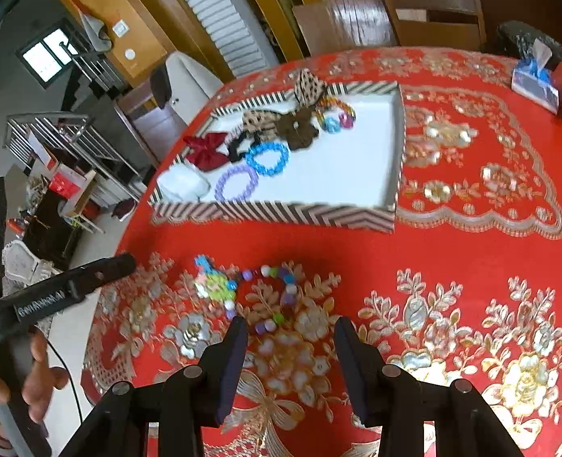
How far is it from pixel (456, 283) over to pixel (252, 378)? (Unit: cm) Around 18 cm, point to point.
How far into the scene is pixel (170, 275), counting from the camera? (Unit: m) Pixel (170, 275) sits about 0.28 m away.
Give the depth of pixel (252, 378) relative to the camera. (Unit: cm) Depth: 18 cm.
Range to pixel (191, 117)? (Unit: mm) About 883 mm from the camera.
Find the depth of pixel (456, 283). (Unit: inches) I'd say 6 in.
